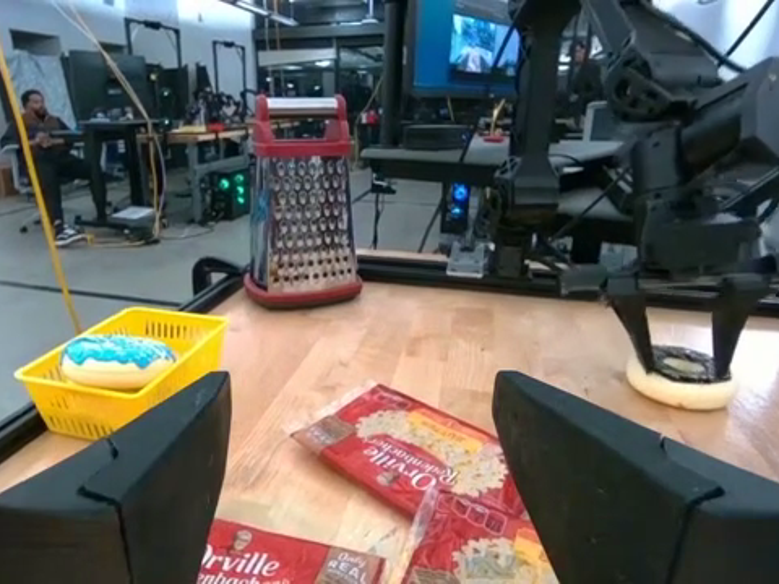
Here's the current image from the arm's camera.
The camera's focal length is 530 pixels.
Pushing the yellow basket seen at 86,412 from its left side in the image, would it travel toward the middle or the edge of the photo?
the middle
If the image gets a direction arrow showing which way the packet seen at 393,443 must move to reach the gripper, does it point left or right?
left
